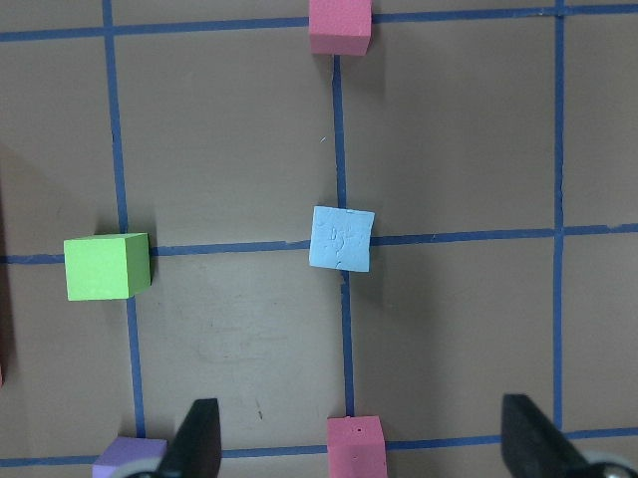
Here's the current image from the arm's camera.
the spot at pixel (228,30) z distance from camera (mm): 492
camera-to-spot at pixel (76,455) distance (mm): 531
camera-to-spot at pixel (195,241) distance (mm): 511
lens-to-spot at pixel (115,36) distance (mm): 491
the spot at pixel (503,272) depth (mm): 518
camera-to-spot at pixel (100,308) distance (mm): 516
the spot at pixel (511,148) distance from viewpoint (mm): 507
